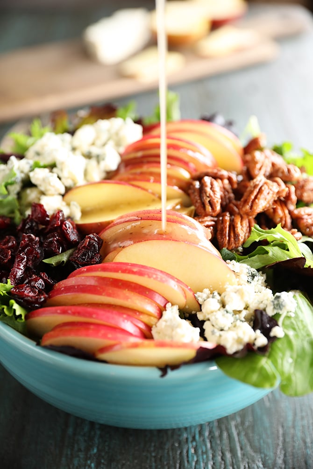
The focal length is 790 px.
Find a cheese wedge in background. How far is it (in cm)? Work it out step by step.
Position in the image: (117, 35)
Endpoints: (87, 52), (149, 19)
Size in pixels = sqrt((149 - 87)^2 + (52 - 19)^2) = 70 px
Physical size ≈ 7.4 cm
Depth = focal length * physical size / size in pixels = 790 * 7.4 / 70 = 83.5 cm
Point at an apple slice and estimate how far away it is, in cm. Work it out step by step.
Position in the image: (83, 315)
Endpoints: (25, 317), (149, 328)
Size in pixels = sqrt((149 - 25)^2 + (328 - 317)^2) = 124 px
Physical size ≈ 6.2 cm
Depth = focal length * physical size / size in pixels = 790 * 6.2 / 124 = 39.5 cm
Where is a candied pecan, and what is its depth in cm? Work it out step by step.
Position in the image: (217, 176)
Endpoints: (194, 174), (236, 178)
Size in pixels = sqrt((236 - 194)^2 + (178 - 174)^2) = 42 px
Physical size ≈ 2.6 cm
Depth = focal length * physical size / size in pixels = 790 * 2.6 / 42 = 48.9 cm
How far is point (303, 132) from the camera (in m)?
0.700
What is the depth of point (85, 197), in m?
0.481
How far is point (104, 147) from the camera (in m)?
0.511
